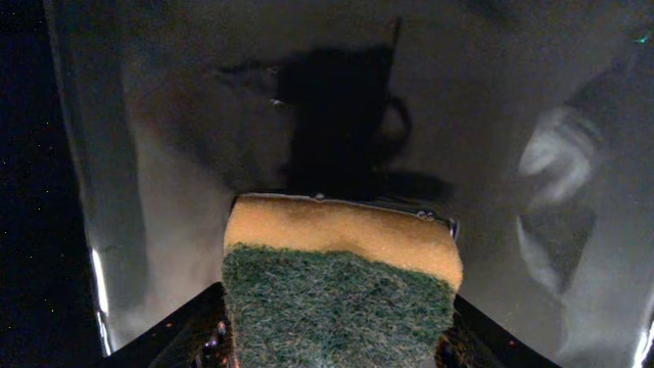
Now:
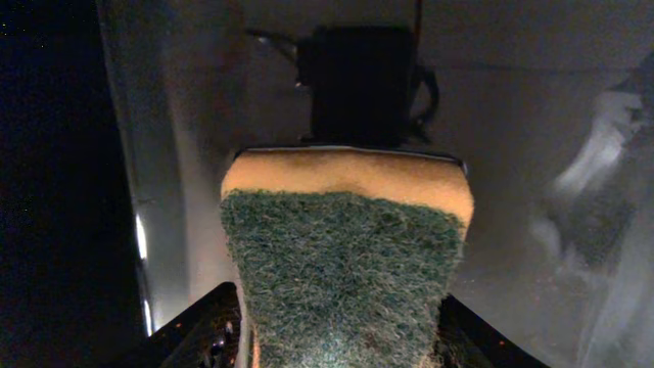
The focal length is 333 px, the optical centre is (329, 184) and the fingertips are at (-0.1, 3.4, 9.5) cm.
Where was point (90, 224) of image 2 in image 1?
[45, 279]
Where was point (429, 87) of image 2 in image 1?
[401, 114]
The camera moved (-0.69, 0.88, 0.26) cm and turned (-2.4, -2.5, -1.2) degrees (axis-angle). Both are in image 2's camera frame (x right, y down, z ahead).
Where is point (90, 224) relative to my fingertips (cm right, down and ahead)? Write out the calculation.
Match in image 1: (45, 279)
Lens distortion: small
Corrected for the turn = (45, 279) rotated by (2.4, 2.5, 1.2) degrees = (70, 256)
Parallax in y = 256 - 224 = 32 px
Pixels from centre = 256 - 184 = 72 px
Depth = (focal length * move down - pixels from centre * move ahead) / parallax = (333 * 0.88 - 72 * 0.26) / 32 = (293.04 - 18.72) / 32 = 274.32 / 32 = 8.6 cm
Right of the camera = (x - centre x) * depth / focal length = (90 - 329) * 8.6 / 333 = -6.2 cm
Down from the camera = (y - centre y) * depth / focal length = (224 - 184) * 8.6 / 333 = 1.0 cm
Offset = (right, down, depth) - fingertips = (-6.2, 1.0, 8.6) - (-0.1, 3.4, 9.5) = (-6.1, -2.4, -0.9) cm
Between the fingers? no
